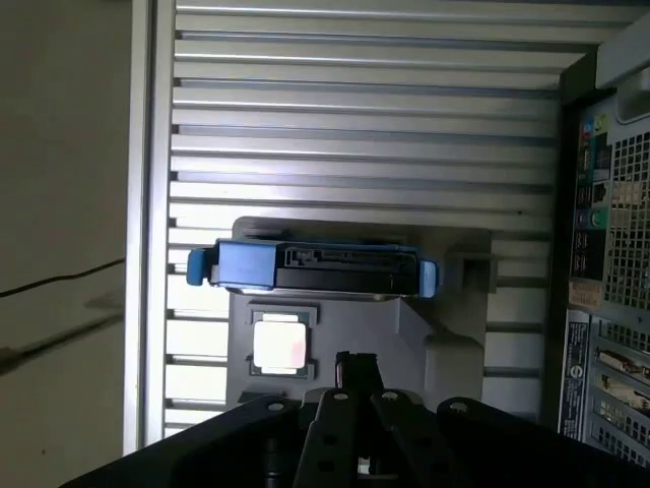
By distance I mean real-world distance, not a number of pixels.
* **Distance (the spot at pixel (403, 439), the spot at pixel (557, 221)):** 304 millimeters.
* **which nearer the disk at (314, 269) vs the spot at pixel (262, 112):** The disk at (314, 269).
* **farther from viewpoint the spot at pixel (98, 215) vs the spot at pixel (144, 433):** The spot at pixel (98, 215).
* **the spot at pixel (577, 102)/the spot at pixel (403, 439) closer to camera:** The spot at pixel (403, 439).
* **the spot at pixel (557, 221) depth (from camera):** 326 millimeters.
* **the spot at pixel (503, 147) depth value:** 333 millimeters.
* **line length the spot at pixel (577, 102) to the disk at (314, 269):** 256 millimeters.
